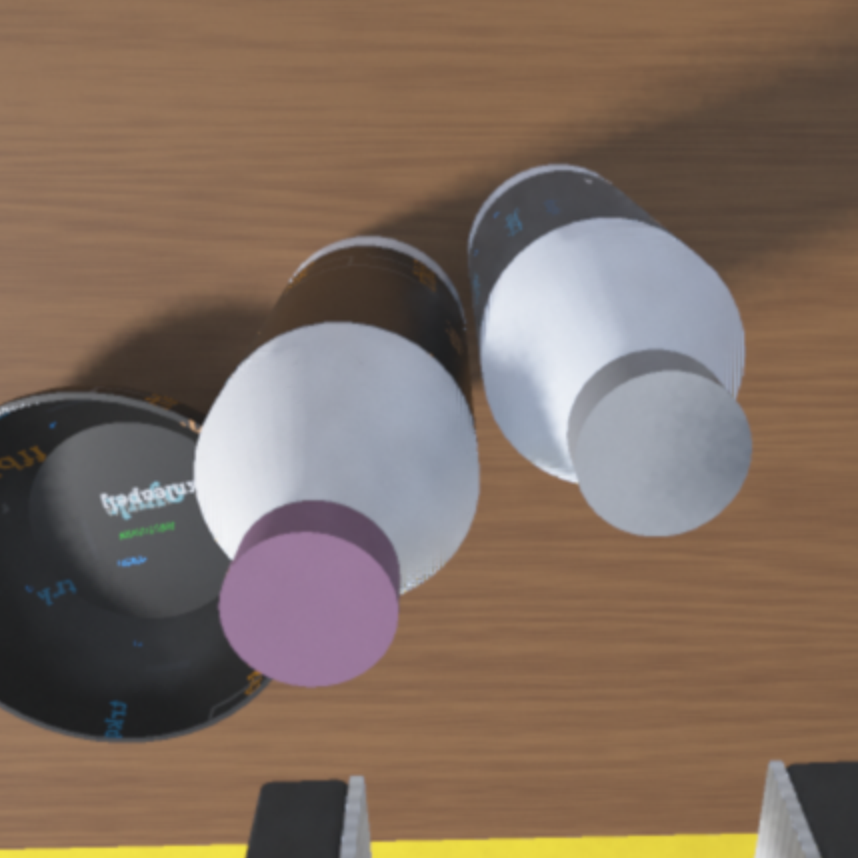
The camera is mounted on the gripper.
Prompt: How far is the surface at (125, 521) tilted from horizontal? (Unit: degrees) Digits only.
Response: 0

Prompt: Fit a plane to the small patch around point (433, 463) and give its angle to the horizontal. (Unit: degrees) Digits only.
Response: 64

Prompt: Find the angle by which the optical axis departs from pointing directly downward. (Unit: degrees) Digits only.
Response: 20

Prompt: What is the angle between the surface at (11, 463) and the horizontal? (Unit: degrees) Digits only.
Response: 47

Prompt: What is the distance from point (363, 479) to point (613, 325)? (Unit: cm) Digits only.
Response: 5

